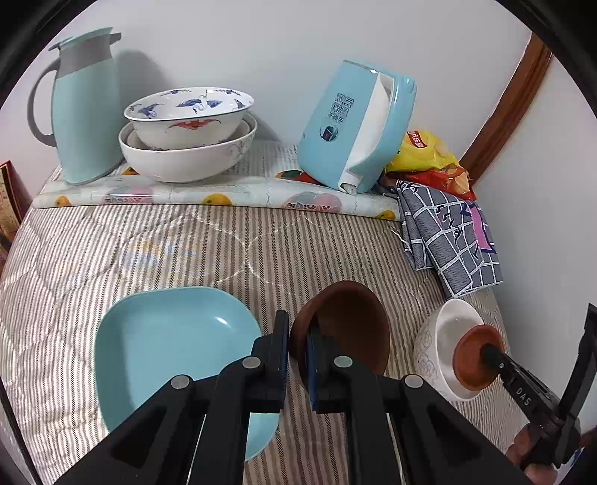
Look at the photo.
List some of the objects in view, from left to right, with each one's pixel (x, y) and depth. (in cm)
- light blue square plate: [145, 340]; 15.6 cm
- white bowl: [187, 118]; 18.3 cm
- white bowl: [189, 165]; 21.7 cm
- yellow snack bag: [420, 150]; 35.8 cm
- white bowl: [435, 343]; 17.9 cm
- gray patterned cloth: [449, 234]; 31.5 cm
- red snack bag: [453, 179]; 34.8 cm

